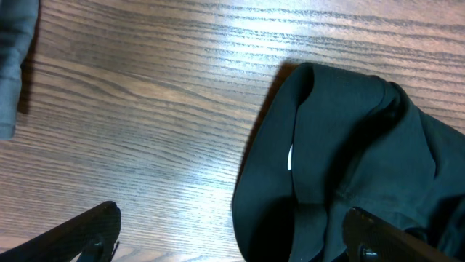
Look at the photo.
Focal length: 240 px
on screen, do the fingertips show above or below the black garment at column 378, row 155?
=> below
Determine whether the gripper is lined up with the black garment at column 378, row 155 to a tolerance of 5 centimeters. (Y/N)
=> N
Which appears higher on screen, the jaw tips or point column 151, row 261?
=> the jaw tips
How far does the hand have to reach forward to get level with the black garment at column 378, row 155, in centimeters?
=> 9.5 centimeters
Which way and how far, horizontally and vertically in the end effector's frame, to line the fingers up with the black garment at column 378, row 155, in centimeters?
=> 12.1 centimeters to the right, then 3.1 centimeters down
